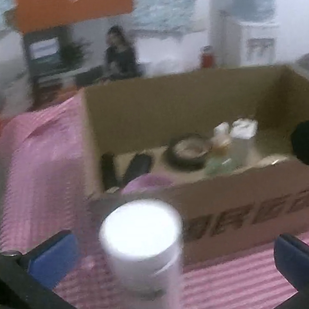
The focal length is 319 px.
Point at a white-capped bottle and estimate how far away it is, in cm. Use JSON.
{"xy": [142, 245], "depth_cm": 19.2}
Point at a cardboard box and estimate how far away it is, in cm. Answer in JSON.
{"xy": [281, 216], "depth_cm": 28.8}
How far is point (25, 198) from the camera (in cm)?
37.3
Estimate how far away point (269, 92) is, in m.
0.45
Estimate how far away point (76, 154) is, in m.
0.44
